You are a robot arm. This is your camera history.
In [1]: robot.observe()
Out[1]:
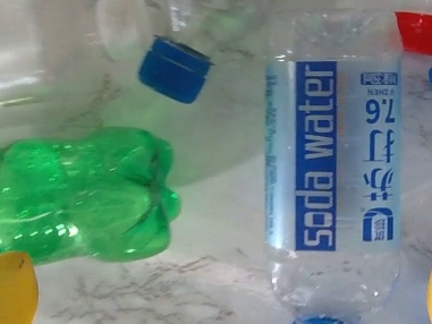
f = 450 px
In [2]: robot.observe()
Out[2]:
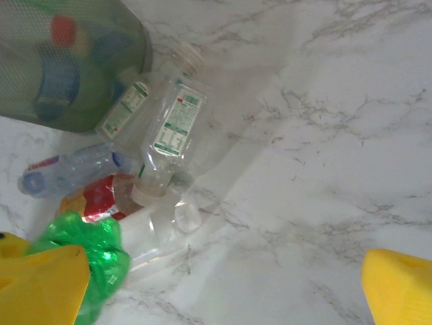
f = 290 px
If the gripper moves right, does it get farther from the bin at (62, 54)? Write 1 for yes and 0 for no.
1
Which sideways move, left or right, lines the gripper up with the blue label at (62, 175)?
Left.
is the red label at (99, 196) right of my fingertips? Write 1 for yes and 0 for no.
0
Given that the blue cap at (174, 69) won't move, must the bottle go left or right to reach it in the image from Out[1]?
Left.
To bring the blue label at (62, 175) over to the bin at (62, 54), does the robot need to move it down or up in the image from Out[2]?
Up.
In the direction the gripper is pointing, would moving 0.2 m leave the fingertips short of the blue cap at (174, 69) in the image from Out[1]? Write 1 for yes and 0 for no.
0
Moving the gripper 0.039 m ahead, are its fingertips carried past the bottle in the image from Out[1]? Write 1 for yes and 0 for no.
0
